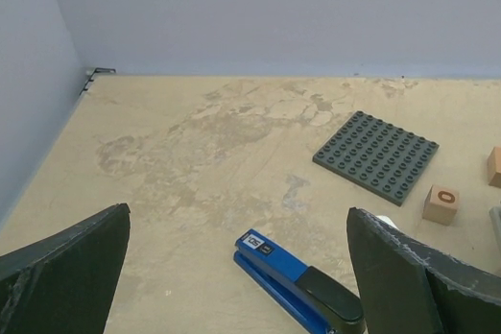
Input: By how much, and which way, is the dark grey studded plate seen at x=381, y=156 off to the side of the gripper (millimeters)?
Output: Close to 174 millimeters right.
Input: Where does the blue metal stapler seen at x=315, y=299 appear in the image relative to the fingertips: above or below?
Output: The blue metal stapler seen at x=315, y=299 appears below the fingertips in the image.
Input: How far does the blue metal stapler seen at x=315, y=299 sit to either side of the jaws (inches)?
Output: Roughly 2.2 inches right.
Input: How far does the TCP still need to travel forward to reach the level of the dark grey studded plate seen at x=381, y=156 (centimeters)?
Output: Estimated 24.8 centimeters.
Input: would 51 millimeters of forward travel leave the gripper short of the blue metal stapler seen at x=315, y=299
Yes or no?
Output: no
